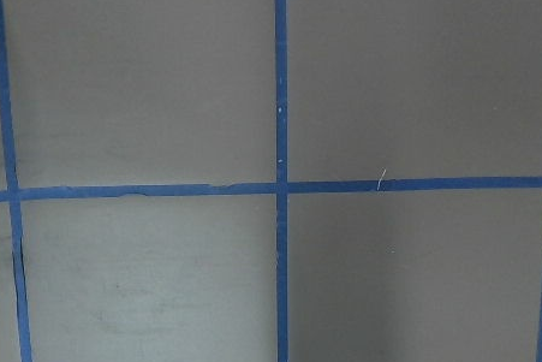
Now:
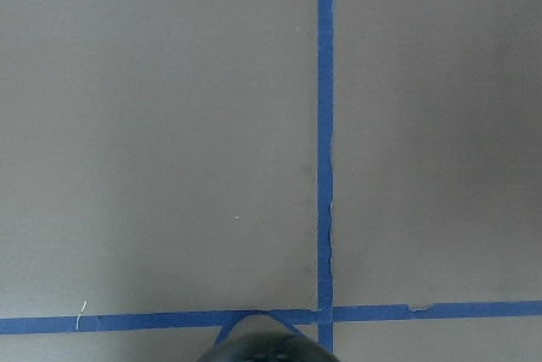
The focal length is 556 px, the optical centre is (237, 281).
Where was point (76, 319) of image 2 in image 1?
[378, 182]
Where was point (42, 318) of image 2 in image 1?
[355, 181]
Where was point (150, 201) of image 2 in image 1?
[435, 97]
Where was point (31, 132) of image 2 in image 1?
[355, 48]
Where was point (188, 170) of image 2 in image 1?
[463, 73]
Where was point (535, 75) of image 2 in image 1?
out of view
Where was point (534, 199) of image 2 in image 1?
out of view
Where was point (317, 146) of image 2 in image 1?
out of view
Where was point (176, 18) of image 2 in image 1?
out of view
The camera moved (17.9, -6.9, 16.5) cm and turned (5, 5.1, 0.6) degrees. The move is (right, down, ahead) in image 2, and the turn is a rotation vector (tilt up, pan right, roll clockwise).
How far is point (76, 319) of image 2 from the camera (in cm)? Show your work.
In image 1: (378, 182)
Lens distortion: small
Corrected for the turn = (378, 182) rotated by (-5, -5.1, -0.6) degrees = (324, 232)
Disparity in x = 324 - 76 = 248 px
Pixels from centre = 324 - 237 = 87 px
Depth = (focal length * move right - pixels from centre * move ahead) / disparity = (556 * 17.9 - 87 * 16.5) / 248 = (9952.4 - 1435.5) / 248 = 8516.9 / 248 = 34.3 cm
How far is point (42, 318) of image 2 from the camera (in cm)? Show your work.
In image 1: (355, 181)
Lens distortion: small
Corrected for the turn = (355, 181) rotated by (-5, -5.1, -0.6) degrees = (302, 231)
Disparity in x = 302 - 42 = 260 px
Pixels from centre = 302 - 237 = 65 px
Depth = (focal length * move right - pixels from centre * move ahead) / disparity = (556 * 17.9 - 65 * 16.5) / 260 = (9952.4 - 1072.5) / 260 = 8879.9 / 260 = 34.2 cm
